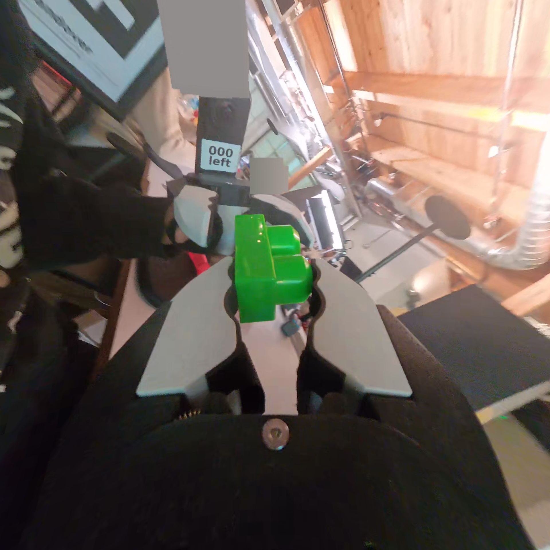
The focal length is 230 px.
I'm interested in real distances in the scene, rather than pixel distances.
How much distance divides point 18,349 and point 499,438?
7039 millimetres

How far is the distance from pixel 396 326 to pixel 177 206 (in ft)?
0.476

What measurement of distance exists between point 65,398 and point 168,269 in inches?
9.24

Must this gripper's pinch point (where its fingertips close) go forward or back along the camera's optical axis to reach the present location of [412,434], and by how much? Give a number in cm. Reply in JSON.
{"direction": "back", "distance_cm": 9.1}

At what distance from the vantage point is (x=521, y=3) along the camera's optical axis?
1.461 meters

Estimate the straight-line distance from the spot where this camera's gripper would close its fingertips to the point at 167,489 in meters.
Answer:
0.115

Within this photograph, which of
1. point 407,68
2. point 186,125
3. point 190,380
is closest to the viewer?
point 190,380

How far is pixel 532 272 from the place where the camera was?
328.9 cm

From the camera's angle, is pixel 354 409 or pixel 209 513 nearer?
pixel 209 513

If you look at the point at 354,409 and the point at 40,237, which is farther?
the point at 40,237

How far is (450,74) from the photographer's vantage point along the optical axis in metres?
2.716

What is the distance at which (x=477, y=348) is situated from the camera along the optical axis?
0.616 metres

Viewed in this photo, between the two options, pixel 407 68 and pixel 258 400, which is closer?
pixel 258 400

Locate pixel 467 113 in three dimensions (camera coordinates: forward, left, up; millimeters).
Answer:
(2404, -2004, 1682)

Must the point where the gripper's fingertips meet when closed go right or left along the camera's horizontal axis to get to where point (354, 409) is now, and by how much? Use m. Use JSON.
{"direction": "right", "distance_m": 0.023}

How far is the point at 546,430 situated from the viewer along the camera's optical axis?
13.941 feet

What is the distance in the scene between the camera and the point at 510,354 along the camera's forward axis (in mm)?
587

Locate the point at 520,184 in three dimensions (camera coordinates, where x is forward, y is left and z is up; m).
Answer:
(2.867, -3.048, 1.119)

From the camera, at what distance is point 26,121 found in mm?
223

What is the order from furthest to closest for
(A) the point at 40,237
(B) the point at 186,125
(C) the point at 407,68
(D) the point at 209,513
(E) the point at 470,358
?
(C) the point at 407,68
(B) the point at 186,125
(E) the point at 470,358
(A) the point at 40,237
(D) the point at 209,513

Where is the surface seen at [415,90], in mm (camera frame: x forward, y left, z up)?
(2952, -1794, 2355)

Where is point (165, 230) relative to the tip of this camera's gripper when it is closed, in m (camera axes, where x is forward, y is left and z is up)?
(0.132, 0.131, 0.045)

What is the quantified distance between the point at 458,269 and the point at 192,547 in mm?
5766

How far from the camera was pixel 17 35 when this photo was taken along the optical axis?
7.44 inches

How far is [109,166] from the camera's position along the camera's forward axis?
2.766 feet

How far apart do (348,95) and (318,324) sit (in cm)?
482.9

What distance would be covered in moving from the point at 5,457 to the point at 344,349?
0.892 ft
